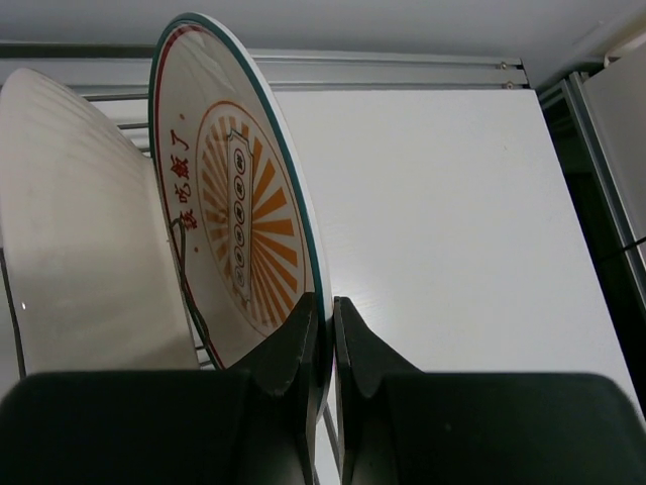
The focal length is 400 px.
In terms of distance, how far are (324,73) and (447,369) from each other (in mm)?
329

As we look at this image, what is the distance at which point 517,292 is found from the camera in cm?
43.6

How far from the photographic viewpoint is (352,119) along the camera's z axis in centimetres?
41.0

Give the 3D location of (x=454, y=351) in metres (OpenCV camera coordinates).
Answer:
(0.123, 0.102, 0.391)

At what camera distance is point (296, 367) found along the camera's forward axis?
0.272 feet

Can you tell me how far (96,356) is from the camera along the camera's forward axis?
11.5cm

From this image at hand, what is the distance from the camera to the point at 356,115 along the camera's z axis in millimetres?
413

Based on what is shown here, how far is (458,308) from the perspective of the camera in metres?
0.403

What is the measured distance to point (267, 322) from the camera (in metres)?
0.193

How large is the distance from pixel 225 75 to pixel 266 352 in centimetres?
13.0

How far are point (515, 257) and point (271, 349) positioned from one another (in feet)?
1.373

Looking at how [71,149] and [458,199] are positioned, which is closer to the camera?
[71,149]

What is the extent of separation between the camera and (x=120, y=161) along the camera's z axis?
0.156 meters

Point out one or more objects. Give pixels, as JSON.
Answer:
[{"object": "pale-rimmed plate", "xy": [237, 217]}]

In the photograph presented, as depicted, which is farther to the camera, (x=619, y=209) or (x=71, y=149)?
(x=619, y=209)

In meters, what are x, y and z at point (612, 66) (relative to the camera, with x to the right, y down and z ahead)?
(0.444, -0.285, 0.618)

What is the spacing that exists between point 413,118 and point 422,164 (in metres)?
0.054

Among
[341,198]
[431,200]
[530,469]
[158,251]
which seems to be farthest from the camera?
[431,200]
